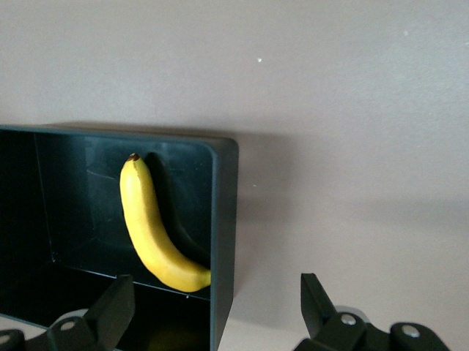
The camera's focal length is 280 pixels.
If the box @ [66, 244] were shoved to the left across the picture, would it head toward the middle or the edge?
=> the edge
Does the part of the box @ [66, 244] fall inside the right half of the frame?
=> no
